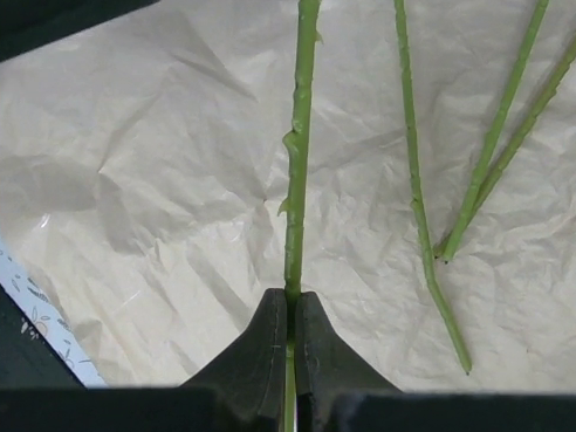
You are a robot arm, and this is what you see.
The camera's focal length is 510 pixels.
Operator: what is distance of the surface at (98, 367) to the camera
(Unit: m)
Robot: Approximately 0.293 m.
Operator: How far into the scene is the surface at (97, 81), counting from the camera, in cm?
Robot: Approximately 28.5 cm.
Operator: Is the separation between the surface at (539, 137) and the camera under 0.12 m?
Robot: No.
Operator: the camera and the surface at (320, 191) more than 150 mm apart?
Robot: Yes.
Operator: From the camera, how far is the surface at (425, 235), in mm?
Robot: Approximately 250 mm.
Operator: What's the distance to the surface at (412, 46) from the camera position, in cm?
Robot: Approximately 24.6 cm.
